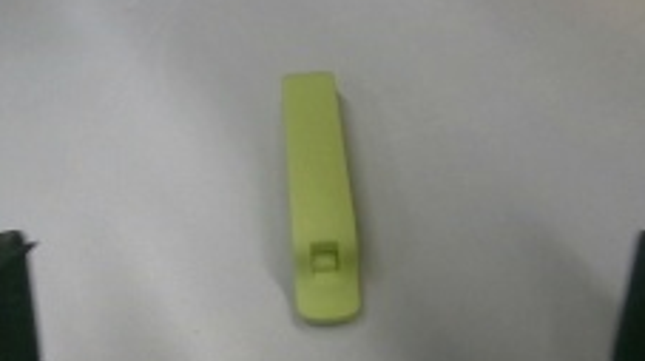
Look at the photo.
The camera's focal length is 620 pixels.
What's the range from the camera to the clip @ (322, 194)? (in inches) 5.2 in
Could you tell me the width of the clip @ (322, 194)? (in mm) 13 mm
